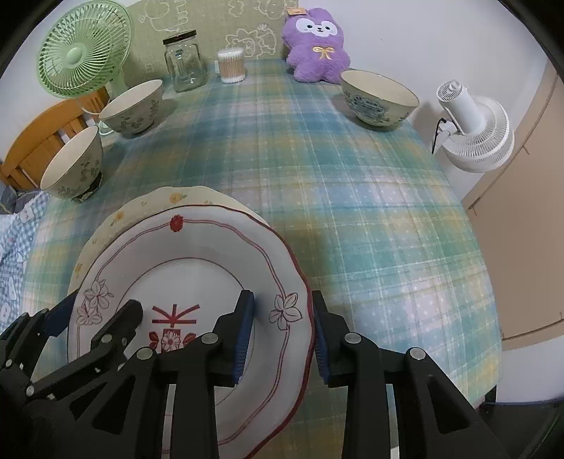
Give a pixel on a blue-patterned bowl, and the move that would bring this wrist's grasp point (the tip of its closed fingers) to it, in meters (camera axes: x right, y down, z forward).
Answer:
(379, 99), offset (0.122, -0.214, 0.078)

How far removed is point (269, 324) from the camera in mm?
108

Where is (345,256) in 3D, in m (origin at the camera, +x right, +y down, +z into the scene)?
(0.057, 0.013, 0.186)

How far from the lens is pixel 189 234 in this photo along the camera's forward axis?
0.13 m

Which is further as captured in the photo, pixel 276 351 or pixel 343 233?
pixel 343 233

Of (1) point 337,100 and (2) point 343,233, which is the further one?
(1) point 337,100

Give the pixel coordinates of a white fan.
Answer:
[472, 127]

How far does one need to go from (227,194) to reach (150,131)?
223 millimetres

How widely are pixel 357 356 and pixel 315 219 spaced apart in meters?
0.15

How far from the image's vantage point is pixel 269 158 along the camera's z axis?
0.792 feet

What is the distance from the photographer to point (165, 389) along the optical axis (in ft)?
0.20

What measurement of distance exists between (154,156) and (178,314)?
236 mm

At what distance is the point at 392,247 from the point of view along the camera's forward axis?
19.0 centimetres

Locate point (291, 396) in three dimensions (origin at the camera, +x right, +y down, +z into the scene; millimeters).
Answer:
(5, 70, 81)

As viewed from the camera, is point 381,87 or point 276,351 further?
point 381,87

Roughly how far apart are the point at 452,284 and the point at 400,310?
0.250 feet

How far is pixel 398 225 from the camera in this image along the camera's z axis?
0.20m

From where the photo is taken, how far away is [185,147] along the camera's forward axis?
25.6cm

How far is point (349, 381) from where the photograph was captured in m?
0.06
